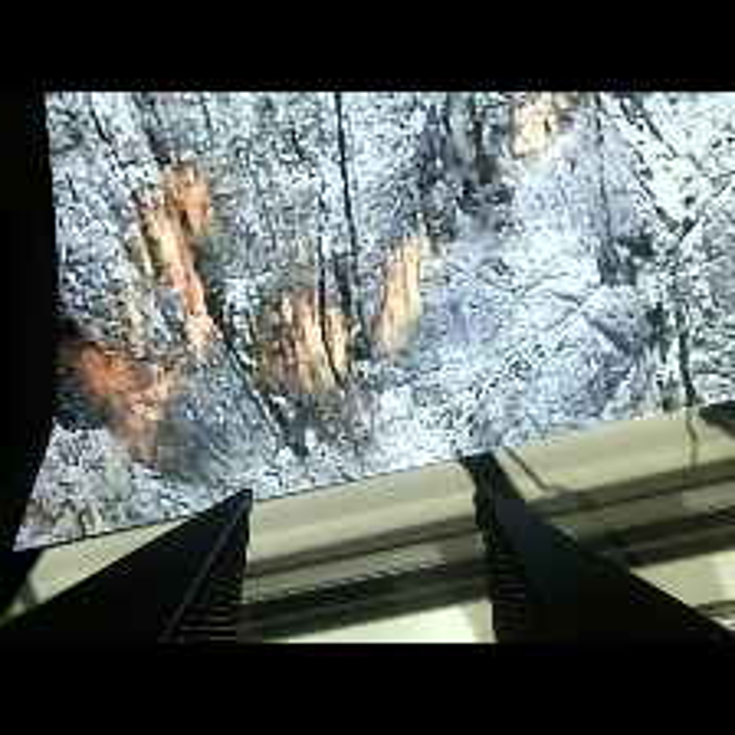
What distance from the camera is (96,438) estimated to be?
0.365 m

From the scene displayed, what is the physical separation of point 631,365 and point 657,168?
8.0 centimetres

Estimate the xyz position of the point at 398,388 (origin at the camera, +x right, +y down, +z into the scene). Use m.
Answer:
(0.024, 0.004, 0.344)

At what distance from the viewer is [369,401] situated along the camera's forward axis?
34.8cm

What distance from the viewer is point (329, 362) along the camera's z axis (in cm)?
34.4

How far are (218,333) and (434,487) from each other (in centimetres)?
12.0

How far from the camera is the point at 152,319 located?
1.134ft

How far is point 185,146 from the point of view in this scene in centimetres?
32.4

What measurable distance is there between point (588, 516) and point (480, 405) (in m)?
0.072

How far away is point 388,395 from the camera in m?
0.346

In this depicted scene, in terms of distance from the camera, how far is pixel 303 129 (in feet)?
1.045

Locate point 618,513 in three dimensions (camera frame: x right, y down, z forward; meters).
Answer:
(0.123, 0.059, 0.351)

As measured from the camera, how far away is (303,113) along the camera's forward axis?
31.7cm

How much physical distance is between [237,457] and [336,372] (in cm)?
6.2

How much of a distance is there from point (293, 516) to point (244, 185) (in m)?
0.152

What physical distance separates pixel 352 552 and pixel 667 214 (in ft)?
0.661

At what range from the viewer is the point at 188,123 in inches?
12.65

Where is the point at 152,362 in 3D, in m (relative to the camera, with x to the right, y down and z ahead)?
(-0.085, -0.008, 0.352)
